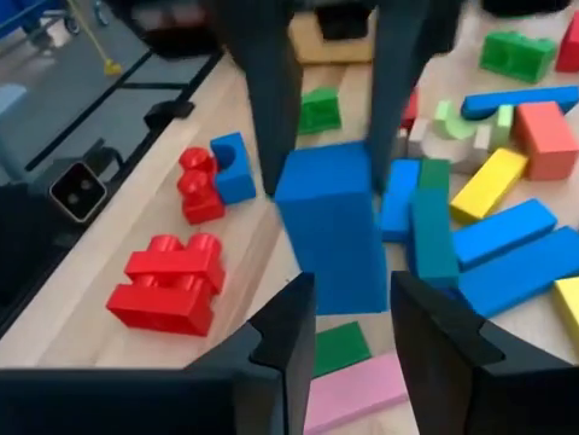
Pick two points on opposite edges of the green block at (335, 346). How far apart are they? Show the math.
Real size ≈ 2.3 cm
Opposite edges: (329, 330), (343, 367)
Size in the image = √((343 - 329)² + (367 - 330)²) = 40 px
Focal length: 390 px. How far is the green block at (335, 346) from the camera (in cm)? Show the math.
Distance from the camera = focal length · real size / size in the image = 390 · 2.3 / 40 = 22.4 cm
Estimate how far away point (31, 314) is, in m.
0.305
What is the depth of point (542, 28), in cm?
44.4
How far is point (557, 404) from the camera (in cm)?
4.2
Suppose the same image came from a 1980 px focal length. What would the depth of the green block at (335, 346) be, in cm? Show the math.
Distance from the camera = focal length · real size / size in the image = 1980 · 2.3 / 40 = 113.8 cm
